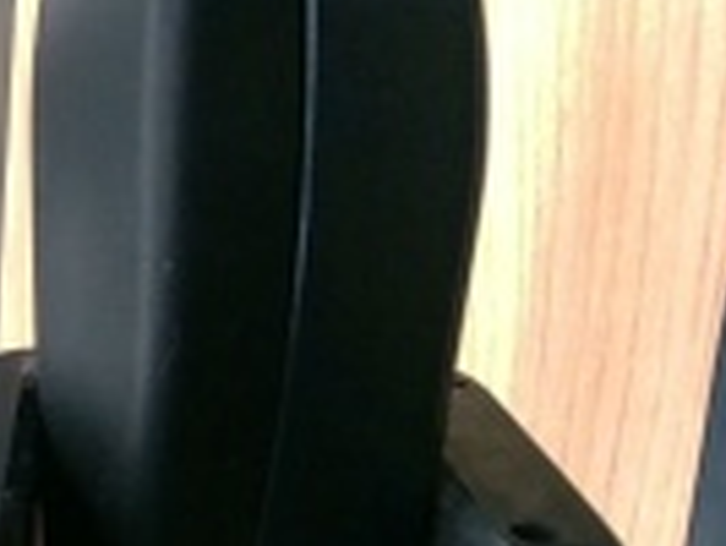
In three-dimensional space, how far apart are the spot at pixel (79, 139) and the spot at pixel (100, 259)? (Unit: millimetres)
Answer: It's about 8mm.
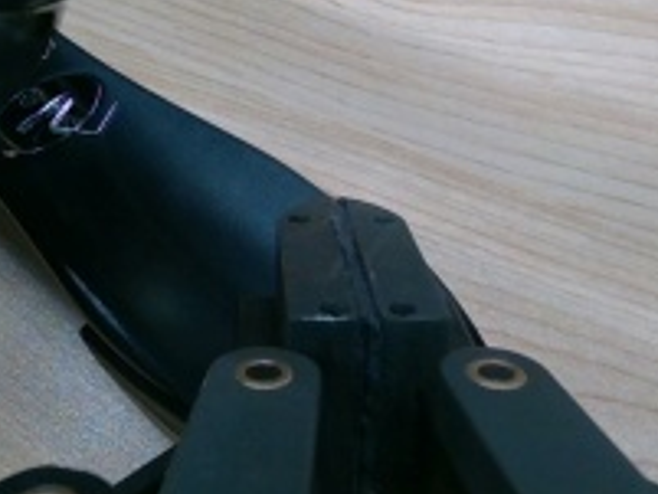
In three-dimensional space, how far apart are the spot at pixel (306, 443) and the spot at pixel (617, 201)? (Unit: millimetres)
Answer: It's about 102mm.
